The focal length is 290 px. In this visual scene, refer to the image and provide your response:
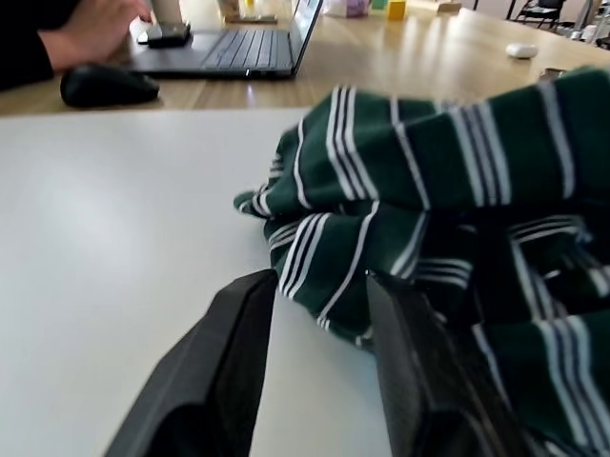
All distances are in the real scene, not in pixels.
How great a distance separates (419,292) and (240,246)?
0.356 feet

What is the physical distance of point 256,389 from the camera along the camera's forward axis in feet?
0.25

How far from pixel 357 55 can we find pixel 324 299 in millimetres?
484

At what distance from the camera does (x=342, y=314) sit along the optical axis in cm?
11.6

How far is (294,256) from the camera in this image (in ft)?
0.41

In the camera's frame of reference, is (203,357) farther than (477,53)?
No

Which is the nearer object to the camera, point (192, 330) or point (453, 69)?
point (192, 330)

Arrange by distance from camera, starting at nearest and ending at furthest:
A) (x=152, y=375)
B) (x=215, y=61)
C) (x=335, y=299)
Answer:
(x=152, y=375)
(x=335, y=299)
(x=215, y=61)

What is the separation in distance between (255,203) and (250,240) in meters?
0.02

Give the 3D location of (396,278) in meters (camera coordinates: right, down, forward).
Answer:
(0.026, 0.009, 0.087)

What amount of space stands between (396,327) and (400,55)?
1.748ft

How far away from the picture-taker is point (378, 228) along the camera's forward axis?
114 mm

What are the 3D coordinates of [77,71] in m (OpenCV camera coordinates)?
(-0.245, -0.185, 0.300)

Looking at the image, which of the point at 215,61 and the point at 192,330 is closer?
the point at 192,330

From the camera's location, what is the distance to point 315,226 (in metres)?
0.12

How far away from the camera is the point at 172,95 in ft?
1.10

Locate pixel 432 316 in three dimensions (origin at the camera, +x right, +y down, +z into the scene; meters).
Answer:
(0.029, 0.017, 0.070)

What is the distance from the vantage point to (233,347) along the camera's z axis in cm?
6.2

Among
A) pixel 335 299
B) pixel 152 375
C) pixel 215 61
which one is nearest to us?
pixel 152 375

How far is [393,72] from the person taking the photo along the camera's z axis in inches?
15.79

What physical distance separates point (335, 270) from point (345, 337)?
2.8 centimetres

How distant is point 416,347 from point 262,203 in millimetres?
118

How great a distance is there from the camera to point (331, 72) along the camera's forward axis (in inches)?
15.64
